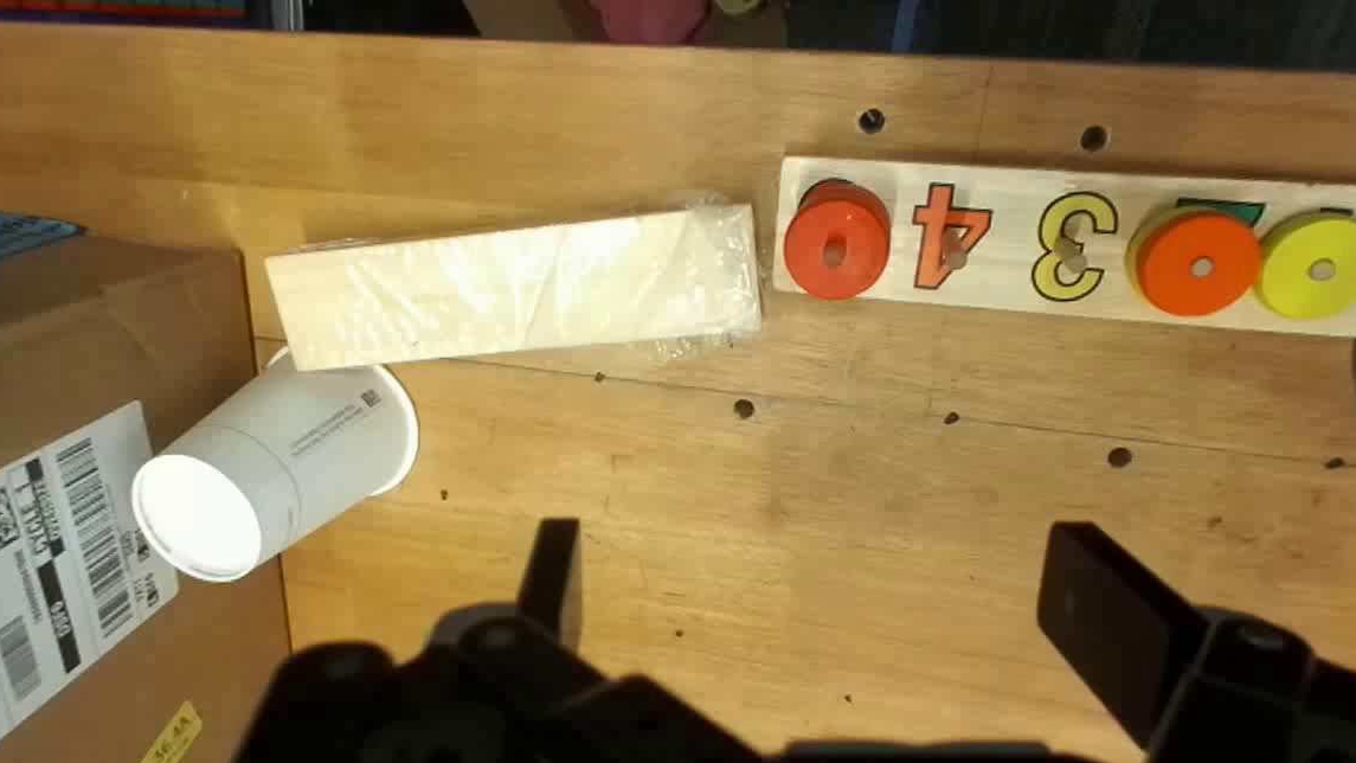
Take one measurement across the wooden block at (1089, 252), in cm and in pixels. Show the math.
Actual size: about 5.2 cm
Edge pixels: (1086, 315), (1093, 173)
Size in the image = sqrt((1093 - 1086)^2 + (315 - 173)^2) = 142 px
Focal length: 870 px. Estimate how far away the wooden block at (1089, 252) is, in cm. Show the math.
Distance = focal length * actual size / size in the image = 870 * 5.2 / 142 = 31.9 cm
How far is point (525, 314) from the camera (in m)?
0.376
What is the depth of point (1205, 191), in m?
0.308
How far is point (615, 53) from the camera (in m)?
0.348
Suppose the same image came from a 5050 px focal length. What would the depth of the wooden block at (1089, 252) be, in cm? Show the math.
Distance = focal length * actual size / size in the image = 5050 * 5.2 / 142 = 184.9 cm
